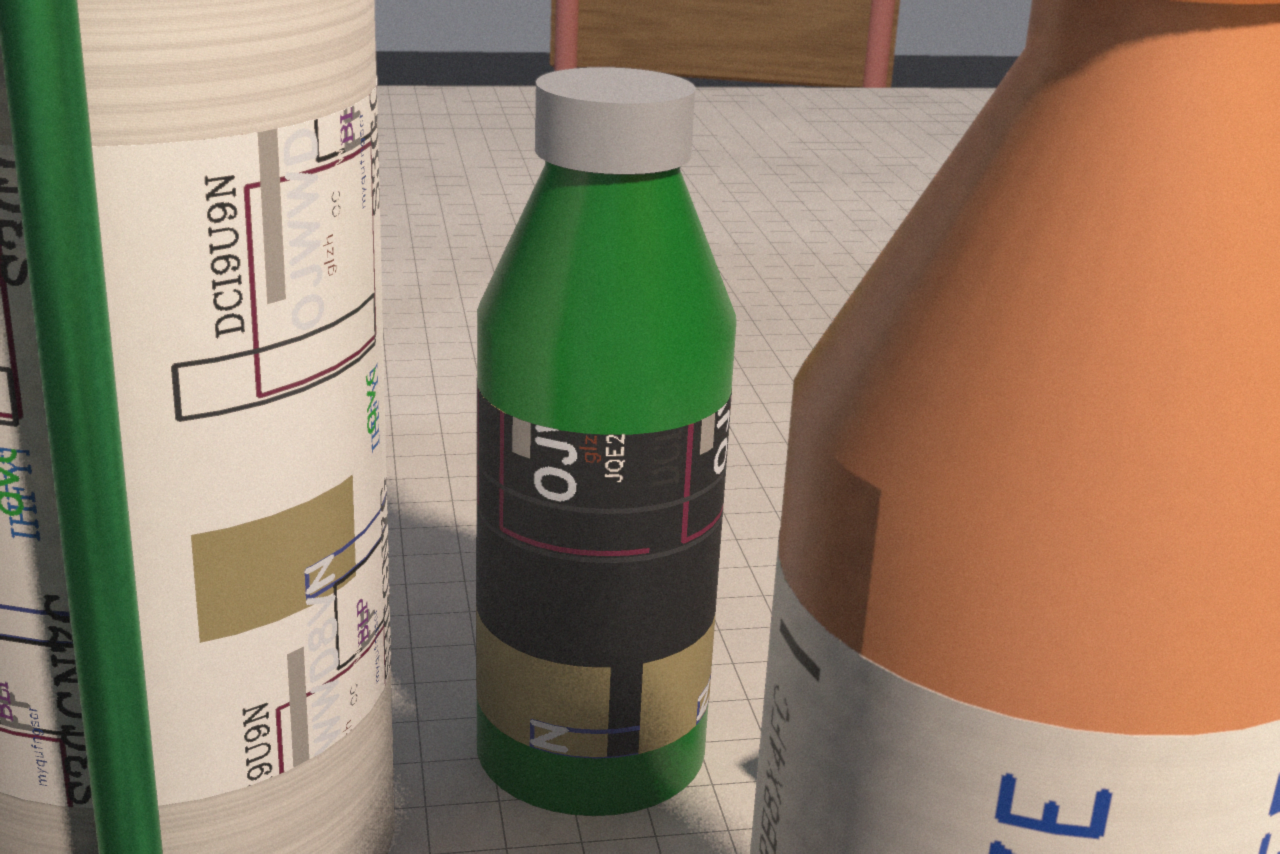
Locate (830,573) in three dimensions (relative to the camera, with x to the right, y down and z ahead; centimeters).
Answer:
(2.1, 1.6, 17.6)

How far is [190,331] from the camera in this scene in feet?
0.795

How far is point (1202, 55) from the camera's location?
155 mm

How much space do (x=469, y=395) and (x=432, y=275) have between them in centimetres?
12.2

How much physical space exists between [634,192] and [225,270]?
0.277ft

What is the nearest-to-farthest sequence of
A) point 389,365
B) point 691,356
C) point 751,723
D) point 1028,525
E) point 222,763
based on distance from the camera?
1. point 1028,525
2. point 222,763
3. point 691,356
4. point 751,723
5. point 389,365

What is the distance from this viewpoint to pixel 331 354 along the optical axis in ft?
0.864

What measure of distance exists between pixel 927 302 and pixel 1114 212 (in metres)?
0.021

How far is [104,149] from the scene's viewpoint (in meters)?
0.227

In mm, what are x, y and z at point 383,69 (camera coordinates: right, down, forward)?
(-686, -956, 4277)

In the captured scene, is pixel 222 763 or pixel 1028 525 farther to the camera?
pixel 222 763

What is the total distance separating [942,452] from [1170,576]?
25 millimetres

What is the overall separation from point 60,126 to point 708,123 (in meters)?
0.707

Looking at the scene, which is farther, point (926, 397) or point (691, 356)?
point (691, 356)

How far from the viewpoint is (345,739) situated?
11.61 inches

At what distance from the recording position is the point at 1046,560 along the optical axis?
156mm

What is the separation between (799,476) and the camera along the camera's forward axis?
0.594 ft

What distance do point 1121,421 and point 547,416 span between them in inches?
6.35

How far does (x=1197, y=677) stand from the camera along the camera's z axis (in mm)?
160

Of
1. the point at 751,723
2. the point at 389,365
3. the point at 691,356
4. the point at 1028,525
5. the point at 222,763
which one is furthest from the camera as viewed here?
the point at 389,365

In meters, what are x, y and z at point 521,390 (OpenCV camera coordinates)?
(-0.023, -0.007, 0.304)

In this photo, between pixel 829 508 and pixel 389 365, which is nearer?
pixel 829 508

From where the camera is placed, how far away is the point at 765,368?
57.1 cm
